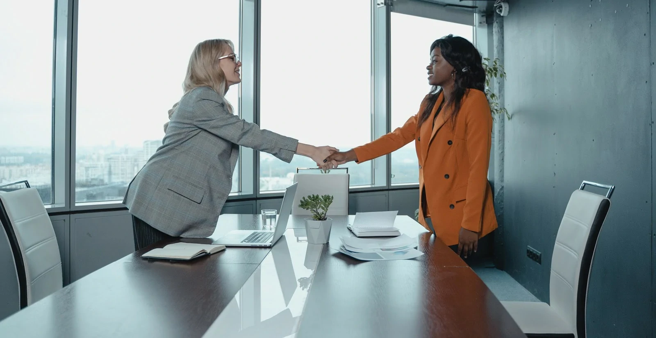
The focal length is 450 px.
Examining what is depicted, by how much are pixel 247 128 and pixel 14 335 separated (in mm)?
1287

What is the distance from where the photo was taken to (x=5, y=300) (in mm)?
2672

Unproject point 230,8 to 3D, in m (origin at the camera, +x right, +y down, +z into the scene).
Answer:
(-0.83, -1.37, 3.87)

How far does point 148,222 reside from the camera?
6.04 ft

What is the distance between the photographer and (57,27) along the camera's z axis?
3010 millimetres

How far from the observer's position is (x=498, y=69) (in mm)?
4203

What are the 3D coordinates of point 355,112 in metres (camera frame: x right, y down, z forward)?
(0.27, -0.56, 4.54)

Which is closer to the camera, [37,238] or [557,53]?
[37,238]

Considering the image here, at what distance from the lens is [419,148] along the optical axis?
2328 mm

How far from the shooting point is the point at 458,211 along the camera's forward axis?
209cm

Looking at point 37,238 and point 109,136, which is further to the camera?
point 109,136

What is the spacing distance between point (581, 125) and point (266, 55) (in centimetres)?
255

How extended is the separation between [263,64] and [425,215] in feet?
7.72

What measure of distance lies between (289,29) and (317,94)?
645 mm

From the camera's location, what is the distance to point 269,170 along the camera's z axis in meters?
4.10

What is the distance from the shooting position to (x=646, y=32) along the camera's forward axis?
2.19 m

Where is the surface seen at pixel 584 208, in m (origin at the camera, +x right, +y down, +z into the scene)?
(0.91, 0.14, 1.61)

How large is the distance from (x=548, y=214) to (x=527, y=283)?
67 cm

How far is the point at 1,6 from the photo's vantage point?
2754 mm

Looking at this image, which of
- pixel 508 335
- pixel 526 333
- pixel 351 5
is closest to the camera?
pixel 508 335

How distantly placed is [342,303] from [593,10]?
8.34ft

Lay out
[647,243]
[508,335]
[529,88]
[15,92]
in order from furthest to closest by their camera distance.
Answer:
[529,88] → [15,92] → [647,243] → [508,335]

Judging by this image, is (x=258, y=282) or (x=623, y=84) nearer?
(x=258, y=282)
